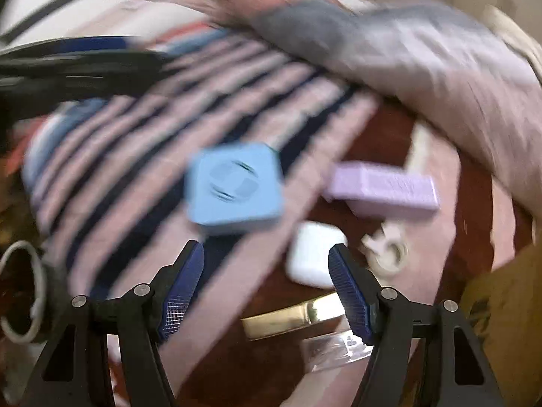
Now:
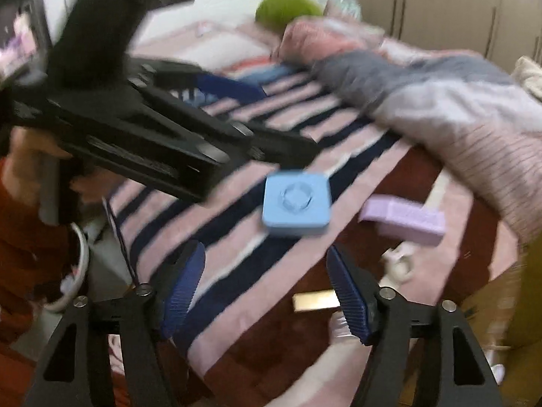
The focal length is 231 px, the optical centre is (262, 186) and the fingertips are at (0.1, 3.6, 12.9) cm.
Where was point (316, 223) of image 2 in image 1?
[266, 211]
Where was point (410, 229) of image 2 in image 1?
[395, 205]
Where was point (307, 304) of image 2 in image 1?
[263, 333]
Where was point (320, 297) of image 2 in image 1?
[281, 321]
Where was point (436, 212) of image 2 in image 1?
[421, 178]
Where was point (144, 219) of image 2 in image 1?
[66, 232]
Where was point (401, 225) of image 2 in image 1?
[383, 201]
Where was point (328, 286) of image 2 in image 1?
[292, 299]
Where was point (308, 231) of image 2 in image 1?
[256, 225]
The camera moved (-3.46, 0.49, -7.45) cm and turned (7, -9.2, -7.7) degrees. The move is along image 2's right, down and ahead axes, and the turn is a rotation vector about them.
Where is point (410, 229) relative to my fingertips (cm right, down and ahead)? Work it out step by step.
Same point in image 1: (395, 205)
Lens distortion: too large to triangulate
Estimated depth ~ 22.9 cm
Right of the camera ~ 17.6 cm
Down from the camera ~ 5.1 cm
From the fingertips = (right, down, depth) - fingertips = (17.6, 5.1, 22.9) - (0.1, 3.6, 12.9) = (17.5, 1.5, 10.0) cm
Would the fingertips close on that exact spot? no
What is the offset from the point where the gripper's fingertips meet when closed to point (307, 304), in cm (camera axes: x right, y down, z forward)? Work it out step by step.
Same point in image 1: (263, 333)
Lens distortion: significant, but it mostly cancels in the depth
Without the rotation = (263, 333) rotated by (-7, 9.2, 7.7) degrees = (278, 379)
Parallax in y = 379 - 304 = 75 px
Pixels from centre = 379 - 186 = 193 px
Depth = (focal length * move down - pixels from centre * move ahead) / parallax = (231 * 0.49 - 193 * (-7.45)) / 75 = (113.19 - (-1437.85)) / 75 = 1551.04 / 75 = 20.7 cm
Right of the camera ~ 4.5 cm
Down from the camera ~ 11.8 cm
From the fingertips = (right, down, depth) - fingertips = (4.5, 11.8, 20.7) - (0.1, 3.6, 12.9) = (4.4, 8.2, 7.8) cm
Would the fingertips close on that exact spot? no
